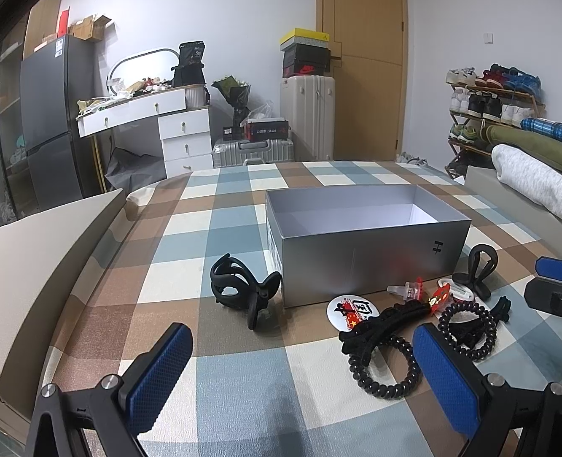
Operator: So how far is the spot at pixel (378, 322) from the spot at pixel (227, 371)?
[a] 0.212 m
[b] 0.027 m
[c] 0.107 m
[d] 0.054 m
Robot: c
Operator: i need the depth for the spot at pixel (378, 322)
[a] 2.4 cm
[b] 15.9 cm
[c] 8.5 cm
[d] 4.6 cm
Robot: b
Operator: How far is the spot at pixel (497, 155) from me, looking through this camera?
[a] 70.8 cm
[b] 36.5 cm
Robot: b
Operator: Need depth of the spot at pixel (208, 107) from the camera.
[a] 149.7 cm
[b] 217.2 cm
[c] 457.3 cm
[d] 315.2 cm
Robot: a
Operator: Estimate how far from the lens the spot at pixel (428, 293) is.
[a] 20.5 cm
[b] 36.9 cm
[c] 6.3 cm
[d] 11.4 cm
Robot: a
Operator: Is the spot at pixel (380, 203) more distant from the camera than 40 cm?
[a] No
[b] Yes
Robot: a
